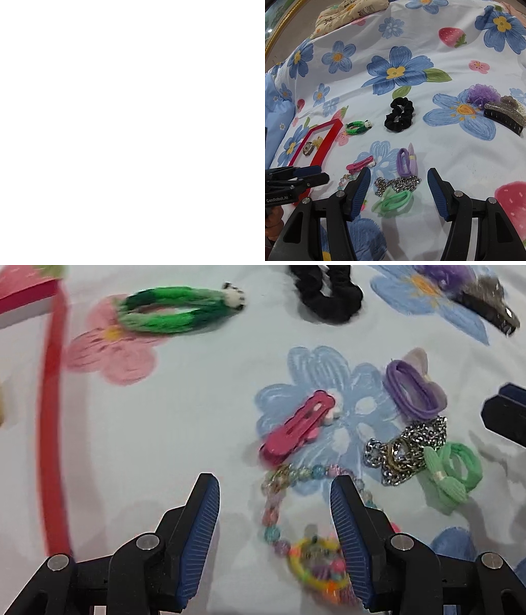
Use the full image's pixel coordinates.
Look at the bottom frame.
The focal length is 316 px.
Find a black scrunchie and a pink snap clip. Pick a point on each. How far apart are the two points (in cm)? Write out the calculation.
Black scrunchie: at (321, 280), depth ≈ 23.1 cm
Pink snap clip: at (297, 427), depth ≈ 18.1 cm
Offset in the image plane ≈ 11.3 cm
Depth offset = 23.1 - 18.1 = 5.0 cm
Straight-line distance = √(offset in the image plane² + depth offset²) = √(11.3² + 5.0²) = 12.4 cm
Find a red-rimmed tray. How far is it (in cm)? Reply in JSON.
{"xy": [53, 371], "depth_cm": 15.9}
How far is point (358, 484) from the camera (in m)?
0.176
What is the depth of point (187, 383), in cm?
18.7
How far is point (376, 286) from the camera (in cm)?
27.0
